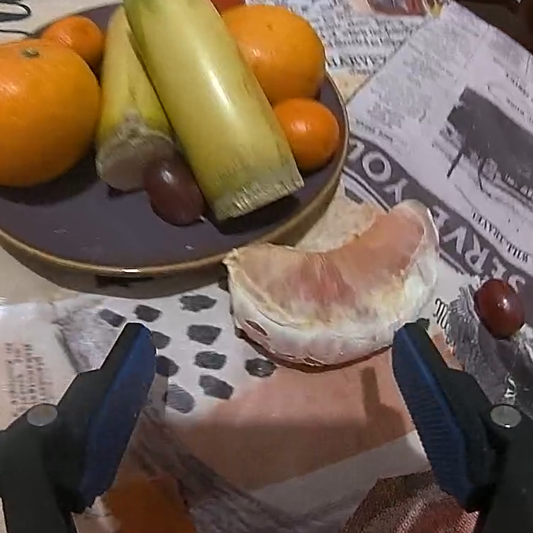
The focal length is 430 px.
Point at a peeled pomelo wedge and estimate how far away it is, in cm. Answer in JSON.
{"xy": [335, 306], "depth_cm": 14.5}
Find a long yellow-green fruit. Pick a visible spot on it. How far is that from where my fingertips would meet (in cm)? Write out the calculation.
Where the fingertips would meet: at (275, 331), depth ≈ 13.1 cm
Long yellow-green fruit: at (230, 136), depth ≈ 14.8 cm
Ahead = object depth - fingertip depth = 14.8 - 13.1 = 1.7 cm
Right of the fingertips ≈ -1.6 cm
Down from the fingertips ≈ -6.4 cm
Distance = sqrt(ahead^2 + right^2 + down^2) = sqrt(1.7^2 + (-1.6)^2 + (-6.4)^2) = 6.8 cm
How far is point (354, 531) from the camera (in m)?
0.114
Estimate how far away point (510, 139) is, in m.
0.248
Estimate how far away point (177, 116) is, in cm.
15.4
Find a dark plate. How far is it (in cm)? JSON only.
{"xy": [72, 221], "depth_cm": 15.8}
